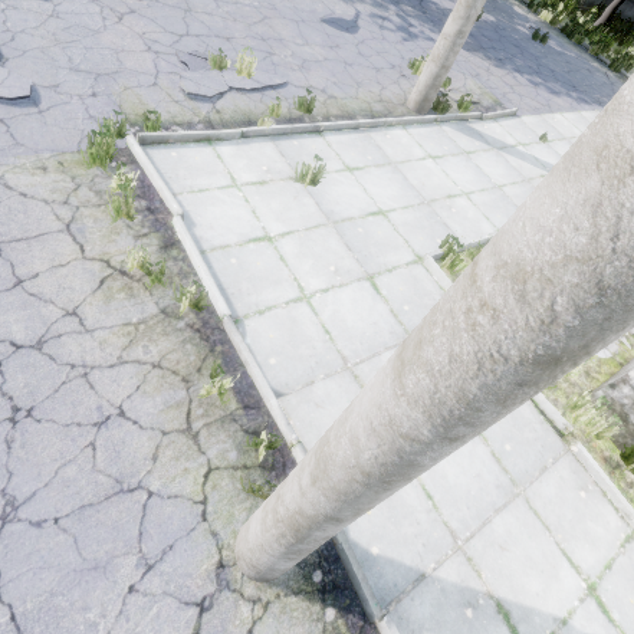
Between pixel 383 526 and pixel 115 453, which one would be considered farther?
pixel 383 526

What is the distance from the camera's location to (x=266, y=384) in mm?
4720

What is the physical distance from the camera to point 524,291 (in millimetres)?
1036

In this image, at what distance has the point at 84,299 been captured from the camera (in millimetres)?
4801

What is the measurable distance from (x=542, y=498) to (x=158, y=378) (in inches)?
165

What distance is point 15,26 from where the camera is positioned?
683 cm

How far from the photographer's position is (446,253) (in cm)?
661

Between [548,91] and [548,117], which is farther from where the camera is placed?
[548,91]

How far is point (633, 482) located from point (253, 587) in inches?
179

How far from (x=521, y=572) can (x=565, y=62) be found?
16322mm

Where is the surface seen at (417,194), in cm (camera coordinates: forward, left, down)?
(750, -172, -210)

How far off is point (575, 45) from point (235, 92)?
15.8 meters

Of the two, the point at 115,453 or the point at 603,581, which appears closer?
the point at 115,453

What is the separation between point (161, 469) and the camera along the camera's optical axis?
165 inches

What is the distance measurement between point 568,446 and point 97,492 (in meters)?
5.01

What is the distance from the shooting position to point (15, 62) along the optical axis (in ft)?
21.0

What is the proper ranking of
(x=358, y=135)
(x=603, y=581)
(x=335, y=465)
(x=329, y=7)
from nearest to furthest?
(x=335, y=465)
(x=603, y=581)
(x=358, y=135)
(x=329, y=7)

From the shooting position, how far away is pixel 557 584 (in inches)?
183

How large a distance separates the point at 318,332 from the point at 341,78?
20.6 feet

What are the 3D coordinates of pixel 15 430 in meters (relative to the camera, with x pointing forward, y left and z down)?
(4.04, 2.44, 0.88)

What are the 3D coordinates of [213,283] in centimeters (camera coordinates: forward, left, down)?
(518, 114, -40)

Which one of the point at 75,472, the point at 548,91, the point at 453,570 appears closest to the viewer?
the point at 75,472

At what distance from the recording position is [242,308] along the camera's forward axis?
5.29 m
